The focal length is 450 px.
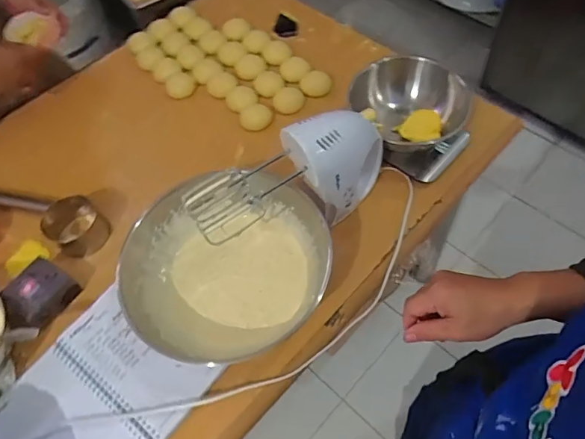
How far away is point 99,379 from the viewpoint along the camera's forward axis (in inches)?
23.92

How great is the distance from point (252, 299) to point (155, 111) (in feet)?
1.445

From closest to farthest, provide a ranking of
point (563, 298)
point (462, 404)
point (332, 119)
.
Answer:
point (563, 298) → point (462, 404) → point (332, 119)

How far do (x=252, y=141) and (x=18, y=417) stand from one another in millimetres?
523

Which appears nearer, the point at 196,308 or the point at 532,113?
the point at 196,308

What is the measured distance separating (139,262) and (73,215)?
169 mm

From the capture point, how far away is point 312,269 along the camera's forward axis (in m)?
0.613

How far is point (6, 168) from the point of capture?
0.862 meters

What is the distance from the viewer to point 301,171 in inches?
22.80

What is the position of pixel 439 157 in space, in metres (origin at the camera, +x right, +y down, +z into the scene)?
(0.244, -0.103, 0.727)

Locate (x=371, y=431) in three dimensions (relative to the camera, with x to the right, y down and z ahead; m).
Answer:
(0.220, 0.579, 1.220)

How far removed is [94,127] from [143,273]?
1.245 feet

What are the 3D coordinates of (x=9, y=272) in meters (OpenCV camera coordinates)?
(-0.421, 0.079, 0.710)

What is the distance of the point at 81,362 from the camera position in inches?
24.46

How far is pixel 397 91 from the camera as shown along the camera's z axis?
29.05 inches

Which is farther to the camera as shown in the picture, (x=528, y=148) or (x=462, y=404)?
(x=528, y=148)

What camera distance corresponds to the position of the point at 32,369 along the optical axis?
0.629 m

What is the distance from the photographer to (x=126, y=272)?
60.0 centimetres

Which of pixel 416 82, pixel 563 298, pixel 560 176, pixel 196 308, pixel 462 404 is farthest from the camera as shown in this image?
pixel 560 176

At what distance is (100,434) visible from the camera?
0.572 m

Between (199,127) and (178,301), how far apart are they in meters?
0.358

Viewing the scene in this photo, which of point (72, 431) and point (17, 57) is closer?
point (72, 431)

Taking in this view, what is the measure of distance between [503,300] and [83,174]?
74.4 cm
